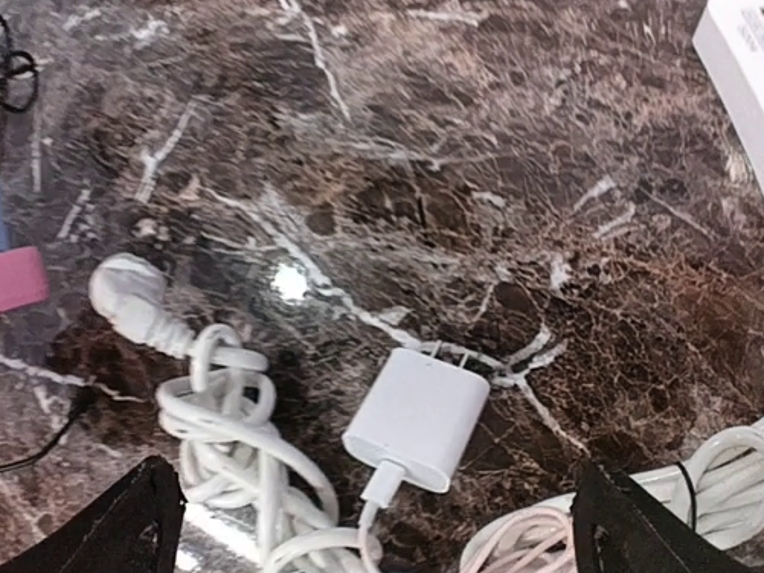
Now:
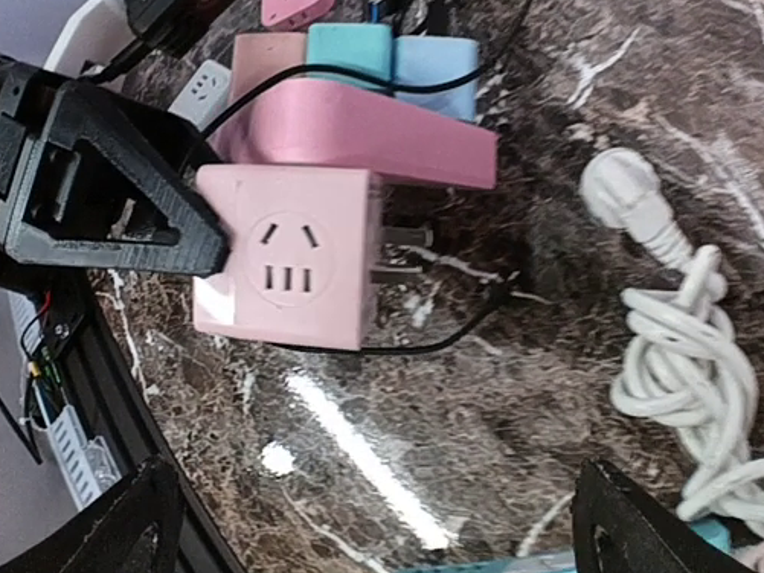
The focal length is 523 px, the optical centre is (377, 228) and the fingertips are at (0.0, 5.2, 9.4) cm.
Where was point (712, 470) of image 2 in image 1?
[265, 547]
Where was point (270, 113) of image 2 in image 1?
out of view
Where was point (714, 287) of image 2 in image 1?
[235, 362]
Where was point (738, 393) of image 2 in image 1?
[270, 469]
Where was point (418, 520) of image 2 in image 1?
out of view
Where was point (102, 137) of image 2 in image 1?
out of view
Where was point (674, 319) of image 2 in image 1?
[178, 412]
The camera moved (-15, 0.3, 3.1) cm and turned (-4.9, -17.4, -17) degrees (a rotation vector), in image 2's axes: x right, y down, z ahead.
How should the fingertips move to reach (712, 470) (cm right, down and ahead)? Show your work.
Match in image 1: (265, 547)
Lens distortion: too large to triangulate
Estimated depth ~ 15.8 cm
Right of the camera ~ 12.9 cm
Down from the camera ~ 9.3 cm
From the fingertips = (right, down, depth) - fingertips = (12.9, 9.3, 15.8) - (0.0, 5.2, 9.4) = (12.9, 4.1, 6.4) cm
Between the fingers? no
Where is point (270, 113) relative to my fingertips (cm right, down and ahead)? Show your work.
Match in image 1: out of view, so can't triangulate
Estimated depth ~ 18.3 cm
Right of the camera ~ -3.9 cm
Down from the camera ~ -4.1 cm
From the fingertips = (right, down, depth) - fingertips = (-3.9, -4.1, 18.3) - (0.0, 5.2, 9.4) = (-3.9, -9.3, 8.9) cm
Between the fingers? no
